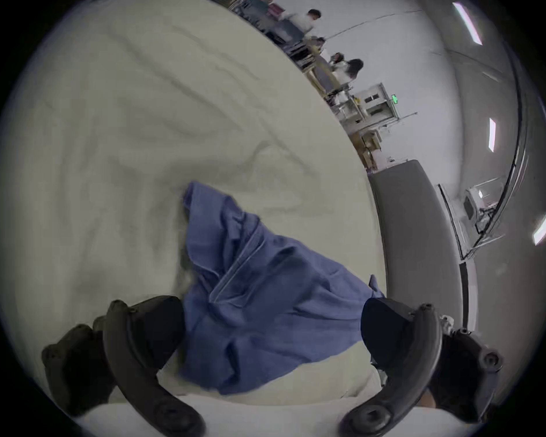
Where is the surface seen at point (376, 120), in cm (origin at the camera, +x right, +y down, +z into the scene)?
(388.6, -370.2, 469.7)

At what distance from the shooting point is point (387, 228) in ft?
3.108

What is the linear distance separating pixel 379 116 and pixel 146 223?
7.132 meters

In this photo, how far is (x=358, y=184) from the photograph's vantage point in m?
0.682

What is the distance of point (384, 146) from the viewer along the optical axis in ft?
17.485

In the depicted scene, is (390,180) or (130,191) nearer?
(130,191)

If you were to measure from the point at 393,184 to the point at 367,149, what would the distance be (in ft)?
15.282

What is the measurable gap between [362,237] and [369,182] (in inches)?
35.61

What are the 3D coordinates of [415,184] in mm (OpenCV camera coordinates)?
(1067, -261, 916)

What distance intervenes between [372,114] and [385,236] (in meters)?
6.218

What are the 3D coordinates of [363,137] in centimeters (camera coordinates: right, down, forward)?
(329.9, -297.6, 493.4)

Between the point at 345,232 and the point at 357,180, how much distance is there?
43.8 cm

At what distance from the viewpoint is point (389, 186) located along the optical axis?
1.077m

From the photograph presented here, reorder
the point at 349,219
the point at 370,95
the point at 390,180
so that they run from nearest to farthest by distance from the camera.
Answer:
1. the point at 349,219
2. the point at 390,180
3. the point at 370,95

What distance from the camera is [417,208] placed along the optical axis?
83.8 cm

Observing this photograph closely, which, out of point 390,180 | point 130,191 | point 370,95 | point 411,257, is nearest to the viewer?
point 130,191

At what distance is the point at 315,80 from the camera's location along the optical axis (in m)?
1.961

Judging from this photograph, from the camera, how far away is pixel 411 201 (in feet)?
2.930

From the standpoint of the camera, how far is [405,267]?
74.5 centimetres

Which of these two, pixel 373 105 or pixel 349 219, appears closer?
pixel 349 219

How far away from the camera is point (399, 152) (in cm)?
533.4

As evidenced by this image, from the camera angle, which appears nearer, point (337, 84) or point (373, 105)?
point (337, 84)

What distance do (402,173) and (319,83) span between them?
6.636ft
